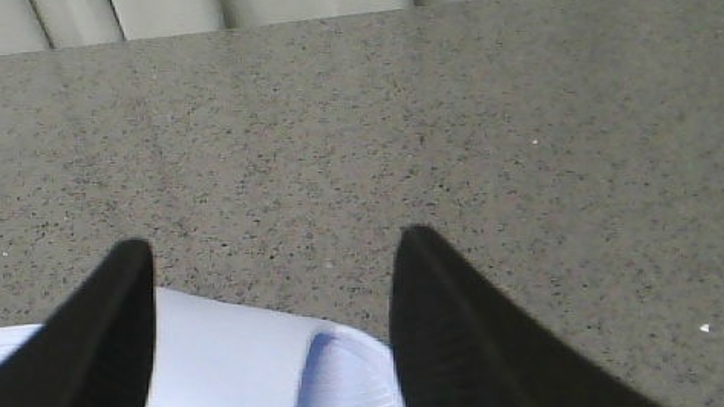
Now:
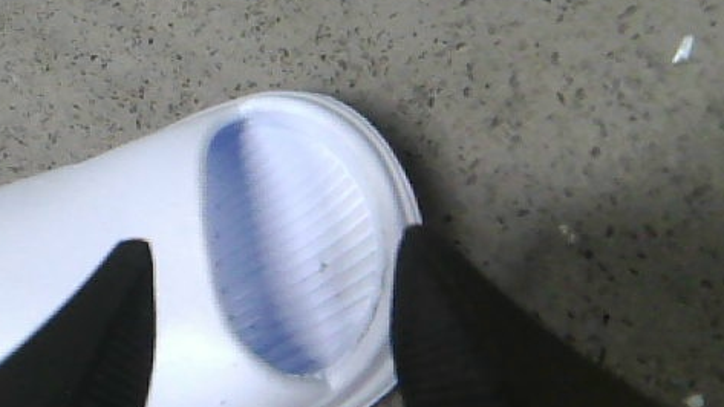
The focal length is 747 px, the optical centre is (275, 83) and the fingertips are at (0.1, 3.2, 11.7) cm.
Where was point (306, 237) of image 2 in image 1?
out of view
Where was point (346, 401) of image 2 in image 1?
out of view
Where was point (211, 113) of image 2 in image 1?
[316, 321]
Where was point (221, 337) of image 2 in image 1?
out of view
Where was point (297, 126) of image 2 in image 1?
[371, 359]
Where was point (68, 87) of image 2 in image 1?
[195, 254]
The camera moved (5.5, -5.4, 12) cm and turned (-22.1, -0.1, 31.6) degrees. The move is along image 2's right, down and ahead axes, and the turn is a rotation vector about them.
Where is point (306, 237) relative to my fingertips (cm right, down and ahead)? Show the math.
Same point in image 1: out of view, so can't triangulate
Depth by eye: about 19.9 cm
Right of the camera = (x - centre x) * depth / focal length = (306 - 275) * 19.9 / 747 = 0.8 cm
Down from the camera = (y - centre y) * depth / focal length = (237 - 83) * 19.9 / 747 = 4.1 cm
From the fingertips = (right, down, depth) - fingertips = (0.8, 4.1, 19.9) - (0.1, 3.2, 11.7) = (0.7, 0.9, 8.2) cm
If I closed now, would that point be between the fingertips? no
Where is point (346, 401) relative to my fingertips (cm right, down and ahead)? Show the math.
Same point in image 1: out of view, so can't triangulate
Depth by eye: about 17.7 cm
Right of the camera = (x - centre x) * depth / focal length = (346 - 275) * 17.7 / 747 = 1.7 cm
Down from the camera = (y - centre y) * depth / focal length = (401 - 83) * 17.7 / 747 = 7.5 cm
From the fingertips = (right, down, depth) - fingertips = (1.7, 7.5, 17.7) - (0.1, 3.2, 11.7) = (1.6, 4.3, 6.0) cm
If I closed now, would that point be between the fingertips? no
